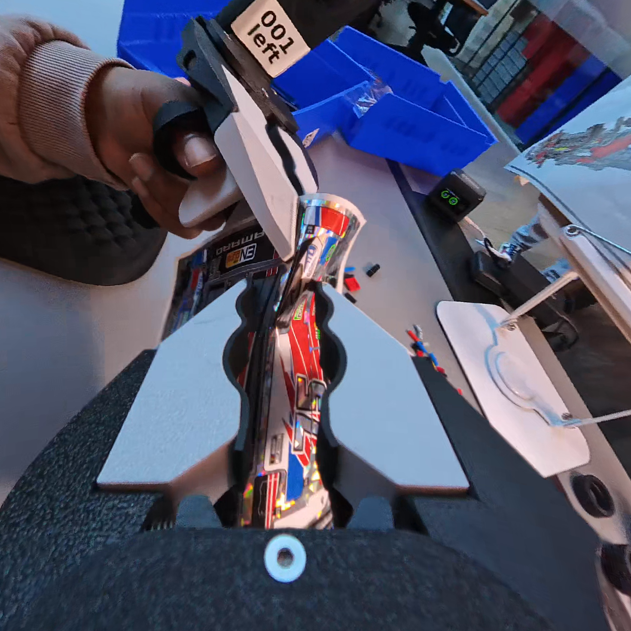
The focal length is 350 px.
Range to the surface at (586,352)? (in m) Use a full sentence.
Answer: Looking through the camera, the surface at (586,352) is about 2.27 m away.
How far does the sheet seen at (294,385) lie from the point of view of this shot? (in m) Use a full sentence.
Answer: The z-distance from the camera to the sheet seen at (294,385) is 0.13 m.
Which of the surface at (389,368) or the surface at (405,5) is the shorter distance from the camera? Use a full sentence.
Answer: Of the surface at (389,368) and the surface at (405,5), the one in front from the camera's view is the surface at (389,368).
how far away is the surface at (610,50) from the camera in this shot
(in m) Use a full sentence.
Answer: The scene depth at the surface at (610,50) is 3.61 m.
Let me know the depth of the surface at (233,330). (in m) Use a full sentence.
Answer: The scene depth at the surface at (233,330) is 0.10 m.
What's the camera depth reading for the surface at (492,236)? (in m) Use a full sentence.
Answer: The surface at (492,236) is at a depth of 2.46 m.
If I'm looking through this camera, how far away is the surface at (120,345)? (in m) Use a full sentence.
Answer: From the lens, the surface at (120,345) is about 0.25 m away.
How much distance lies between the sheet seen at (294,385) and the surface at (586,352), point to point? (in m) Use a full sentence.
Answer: The straight-line distance between the sheet seen at (294,385) and the surface at (586,352) is 2.70 m.
